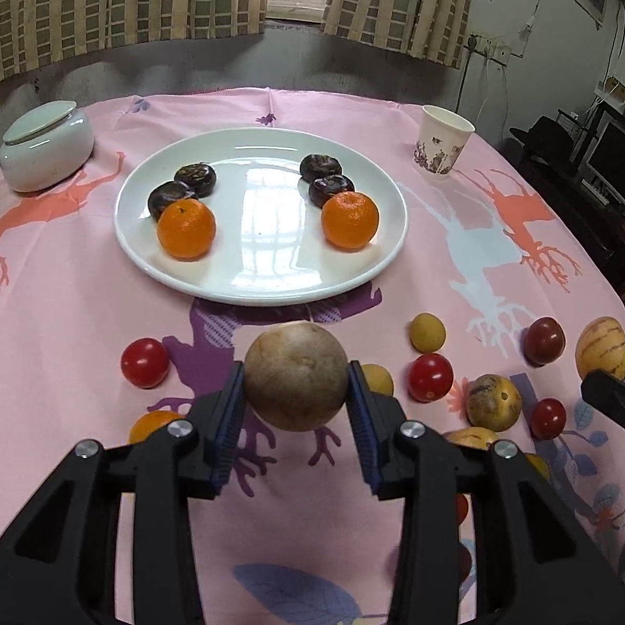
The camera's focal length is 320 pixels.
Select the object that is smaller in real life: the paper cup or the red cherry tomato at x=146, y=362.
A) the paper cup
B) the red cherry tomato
B) the red cherry tomato
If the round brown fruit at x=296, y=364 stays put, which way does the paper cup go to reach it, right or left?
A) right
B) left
B) left
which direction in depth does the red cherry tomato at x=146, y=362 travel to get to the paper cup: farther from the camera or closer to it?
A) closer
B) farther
B) farther
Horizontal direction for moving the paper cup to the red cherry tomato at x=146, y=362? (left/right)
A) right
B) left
B) left
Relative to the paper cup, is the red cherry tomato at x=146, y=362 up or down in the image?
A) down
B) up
A) down
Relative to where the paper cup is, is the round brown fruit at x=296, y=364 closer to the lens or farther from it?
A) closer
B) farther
A) closer
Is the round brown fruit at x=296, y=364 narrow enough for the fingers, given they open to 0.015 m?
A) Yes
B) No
B) No
